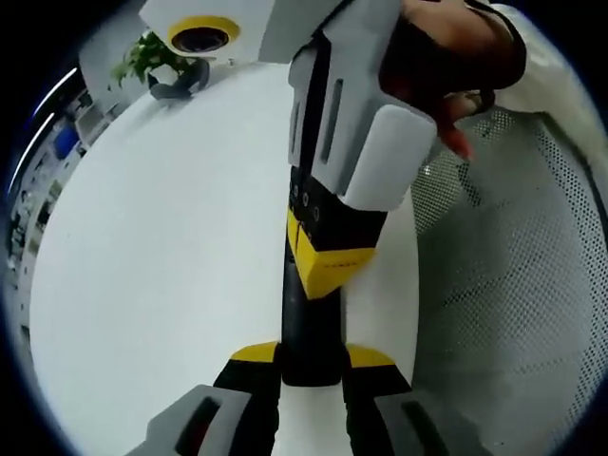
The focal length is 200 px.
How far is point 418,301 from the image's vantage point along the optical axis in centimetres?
13.9

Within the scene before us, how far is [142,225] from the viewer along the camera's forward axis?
0.17m

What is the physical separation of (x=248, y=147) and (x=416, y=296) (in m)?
0.23

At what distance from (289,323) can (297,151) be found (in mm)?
102

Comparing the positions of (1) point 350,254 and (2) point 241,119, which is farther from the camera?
(2) point 241,119

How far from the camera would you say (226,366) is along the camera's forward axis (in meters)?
0.08

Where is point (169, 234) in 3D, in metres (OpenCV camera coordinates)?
(-0.143, -0.009, 0.163)

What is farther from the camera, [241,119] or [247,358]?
[241,119]

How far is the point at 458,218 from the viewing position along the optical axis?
16.4 cm

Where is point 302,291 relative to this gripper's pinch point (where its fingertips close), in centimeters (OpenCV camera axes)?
(-0.5, -1.9, 0.5)

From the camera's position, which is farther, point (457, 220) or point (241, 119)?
point (241, 119)

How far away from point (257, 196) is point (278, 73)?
0.40m

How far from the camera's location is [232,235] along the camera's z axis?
0.531 feet

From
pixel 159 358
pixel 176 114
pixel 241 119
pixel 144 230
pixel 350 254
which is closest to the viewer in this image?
pixel 350 254

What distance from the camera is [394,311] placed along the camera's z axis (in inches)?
5.34

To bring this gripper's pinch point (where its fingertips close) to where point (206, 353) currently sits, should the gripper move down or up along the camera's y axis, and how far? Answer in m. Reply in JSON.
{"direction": "down", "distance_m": 0.033}

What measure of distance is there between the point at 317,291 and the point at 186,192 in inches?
7.21

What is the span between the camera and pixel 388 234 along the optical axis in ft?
0.53

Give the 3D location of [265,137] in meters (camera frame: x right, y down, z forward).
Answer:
(-0.060, -0.132, 0.220)

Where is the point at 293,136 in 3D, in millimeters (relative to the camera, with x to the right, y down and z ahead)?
(-11, -55, 93)

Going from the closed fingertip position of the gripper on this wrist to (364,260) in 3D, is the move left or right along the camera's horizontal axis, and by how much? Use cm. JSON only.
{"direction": "right", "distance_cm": 2.4}

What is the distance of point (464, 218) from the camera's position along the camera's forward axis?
15.7 centimetres

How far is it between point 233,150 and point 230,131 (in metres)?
0.05

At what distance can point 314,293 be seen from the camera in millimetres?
102

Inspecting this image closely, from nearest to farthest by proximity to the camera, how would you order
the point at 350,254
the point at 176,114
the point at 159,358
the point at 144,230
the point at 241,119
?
the point at 350,254
the point at 159,358
the point at 144,230
the point at 241,119
the point at 176,114

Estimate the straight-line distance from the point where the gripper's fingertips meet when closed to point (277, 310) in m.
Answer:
0.03

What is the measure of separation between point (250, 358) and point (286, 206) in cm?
12.6
